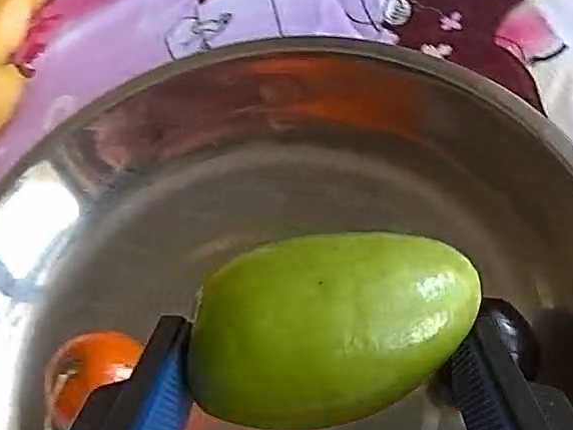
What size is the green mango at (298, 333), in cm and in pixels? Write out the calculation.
Real size: about 5.3 cm
Endpoints: (190, 340), (472, 322)
Size in pixels = sqrt((472 - 190)^2 + (340 - 322)^2) = 283 px
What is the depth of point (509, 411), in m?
0.086
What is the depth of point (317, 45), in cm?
21.7
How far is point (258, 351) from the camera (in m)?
0.104
